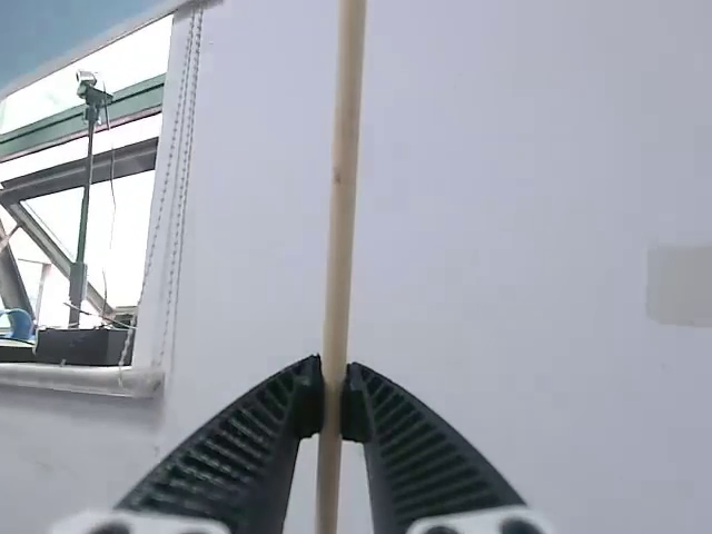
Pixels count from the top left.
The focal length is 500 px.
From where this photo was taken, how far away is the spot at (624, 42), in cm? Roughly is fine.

42 cm

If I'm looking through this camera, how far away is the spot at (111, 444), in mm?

633 mm

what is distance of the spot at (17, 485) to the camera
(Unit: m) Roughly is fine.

0.71 m

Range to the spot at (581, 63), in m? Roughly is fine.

0.43 m

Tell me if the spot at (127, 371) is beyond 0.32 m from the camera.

yes

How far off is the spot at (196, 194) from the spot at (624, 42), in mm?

487 mm

